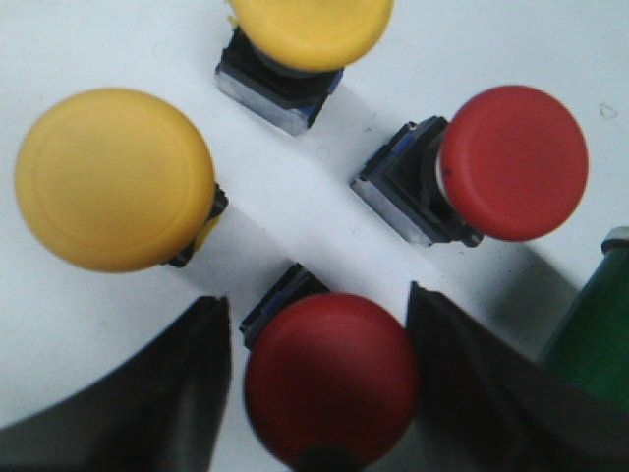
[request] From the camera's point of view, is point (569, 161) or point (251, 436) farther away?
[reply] point (251, 436)
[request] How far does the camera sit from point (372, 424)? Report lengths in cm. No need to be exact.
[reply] 10
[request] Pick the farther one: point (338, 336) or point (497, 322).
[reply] point (497, 322)
